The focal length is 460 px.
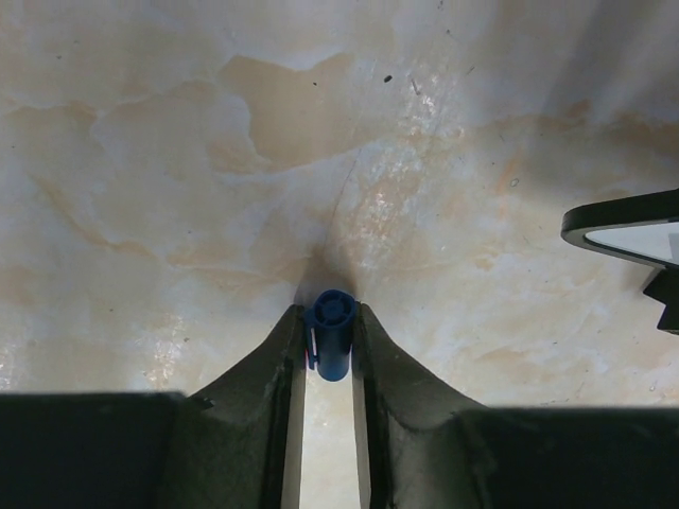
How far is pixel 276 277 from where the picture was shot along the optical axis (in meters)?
0.144

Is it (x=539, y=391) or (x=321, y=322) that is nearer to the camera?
(x=321, y=322)

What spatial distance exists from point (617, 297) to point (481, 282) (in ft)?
0.196

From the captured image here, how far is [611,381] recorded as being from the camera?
0.202m

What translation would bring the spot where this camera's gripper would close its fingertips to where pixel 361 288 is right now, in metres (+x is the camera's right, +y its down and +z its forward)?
(0.011, -0.008, 0.003)

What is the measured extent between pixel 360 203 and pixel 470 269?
48 mm

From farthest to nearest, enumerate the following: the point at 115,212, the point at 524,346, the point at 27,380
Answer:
the point at 524,346 → the point at 27,380 → the point at 115,212

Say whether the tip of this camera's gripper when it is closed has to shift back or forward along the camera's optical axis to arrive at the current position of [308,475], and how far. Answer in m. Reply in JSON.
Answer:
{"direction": "forward", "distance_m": 0.051}

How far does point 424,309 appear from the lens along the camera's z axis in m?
0.162

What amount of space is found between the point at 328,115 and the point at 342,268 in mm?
49

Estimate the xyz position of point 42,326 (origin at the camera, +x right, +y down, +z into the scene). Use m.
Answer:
(-0.092, 0.022, 0.139)

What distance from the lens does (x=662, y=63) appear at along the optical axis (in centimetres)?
13.0

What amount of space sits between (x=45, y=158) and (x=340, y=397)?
127mm

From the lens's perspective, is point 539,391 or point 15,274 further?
point 539,391

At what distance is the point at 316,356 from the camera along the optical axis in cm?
15.4

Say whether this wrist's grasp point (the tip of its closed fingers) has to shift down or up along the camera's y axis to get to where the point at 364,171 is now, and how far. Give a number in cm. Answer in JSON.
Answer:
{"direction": "up", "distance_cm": 4.3}

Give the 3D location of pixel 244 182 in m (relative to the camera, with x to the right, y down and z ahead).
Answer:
(-0.026, -0.020, 0.127)

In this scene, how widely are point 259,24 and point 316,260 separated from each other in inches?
2.67

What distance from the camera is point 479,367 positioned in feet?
0.599

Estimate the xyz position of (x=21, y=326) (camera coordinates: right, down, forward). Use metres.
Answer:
(-0.098, 0.022, 0.137)

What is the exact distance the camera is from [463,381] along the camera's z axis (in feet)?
0.606

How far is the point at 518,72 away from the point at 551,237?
58mm

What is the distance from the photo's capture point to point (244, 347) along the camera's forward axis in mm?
157

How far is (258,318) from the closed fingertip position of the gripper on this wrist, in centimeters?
2.4

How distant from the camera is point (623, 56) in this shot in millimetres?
127

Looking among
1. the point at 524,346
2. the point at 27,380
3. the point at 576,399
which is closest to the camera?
the point at 27,380
